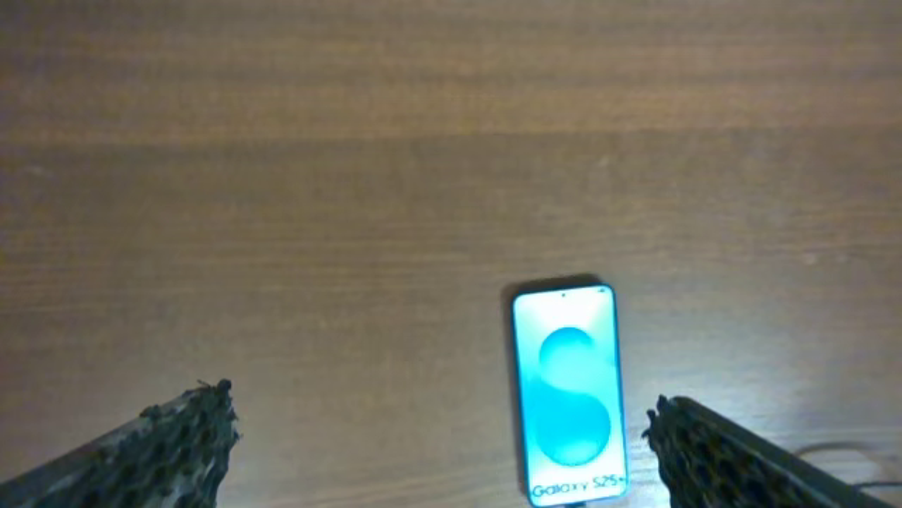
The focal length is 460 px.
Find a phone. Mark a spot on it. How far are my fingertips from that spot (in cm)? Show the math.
Where the fingertips would meet: at (447, 417), depth ≈ 9.5 cm
Phone: at (565, 316), depth ≈ 32.1 cm
Forward = object depth - fingertip depth = 32.1 - 9.5 = 22.6 cm
Right of the fingertips ≈ 8.1 cm
Down from the fingertips ≈ 1.0 cm
Distance = √(forward² + right² + down²) = √(22.6² + 8.1² + 1.0²) = 24.0 cm
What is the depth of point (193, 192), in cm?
30.2
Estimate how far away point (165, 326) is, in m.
0.30
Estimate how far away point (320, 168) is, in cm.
30.9
